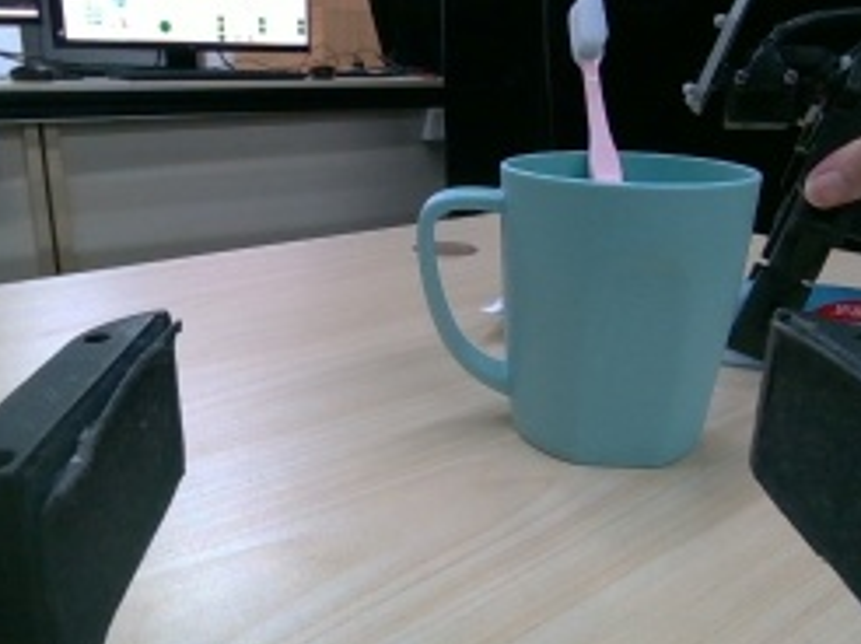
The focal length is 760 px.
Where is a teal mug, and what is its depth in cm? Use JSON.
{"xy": [624, 253], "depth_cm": 23.4}
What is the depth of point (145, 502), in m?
0.086
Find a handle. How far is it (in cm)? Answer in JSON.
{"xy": [449, 201], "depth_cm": 27.1}
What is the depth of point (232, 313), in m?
0.426
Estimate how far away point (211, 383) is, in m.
0.332
